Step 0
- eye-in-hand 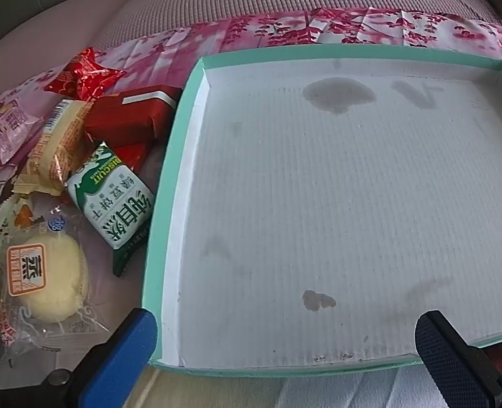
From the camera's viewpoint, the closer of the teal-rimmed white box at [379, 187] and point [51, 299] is point [51, 299].
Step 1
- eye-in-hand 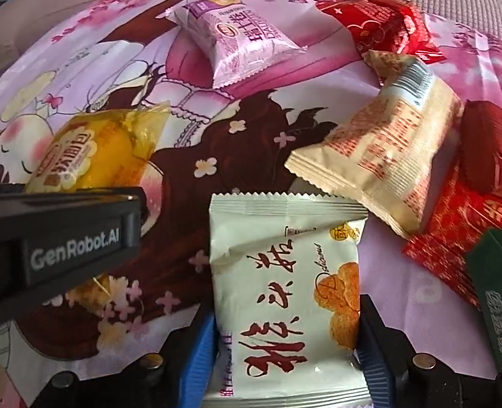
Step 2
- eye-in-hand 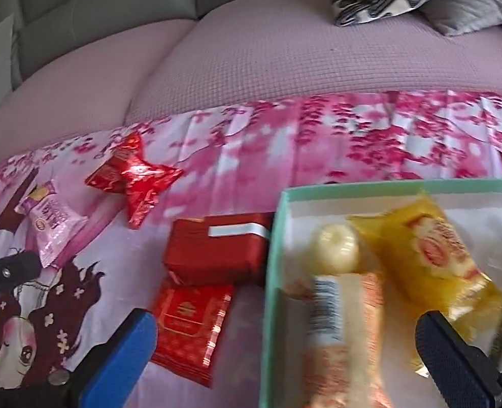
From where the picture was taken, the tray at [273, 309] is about 17.0 cm away.
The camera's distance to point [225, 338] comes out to 19.0 cm.
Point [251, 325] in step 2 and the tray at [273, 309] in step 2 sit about 3.1 cm from each other.
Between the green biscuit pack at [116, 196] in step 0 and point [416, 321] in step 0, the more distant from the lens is the green biscuit pack at [116, 196] in step 0.
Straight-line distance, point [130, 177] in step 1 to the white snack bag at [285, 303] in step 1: 9.3 cm.
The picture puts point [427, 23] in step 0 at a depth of 29.7 cm.
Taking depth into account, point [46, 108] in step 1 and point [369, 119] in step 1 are 23.8 cm apart.
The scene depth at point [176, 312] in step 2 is 19.7 cm.
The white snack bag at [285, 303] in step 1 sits 9.9 cm from the camera.
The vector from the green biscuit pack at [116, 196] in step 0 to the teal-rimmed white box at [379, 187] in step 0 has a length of 16.1 cm.
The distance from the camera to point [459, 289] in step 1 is 10.7 cm.
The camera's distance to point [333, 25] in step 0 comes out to 30.5 cm.
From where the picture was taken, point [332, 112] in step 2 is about 31.0 cm away.
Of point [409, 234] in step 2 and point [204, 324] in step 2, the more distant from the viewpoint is point [204, 324] in step 2.
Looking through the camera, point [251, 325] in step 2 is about 19.2 cm away.
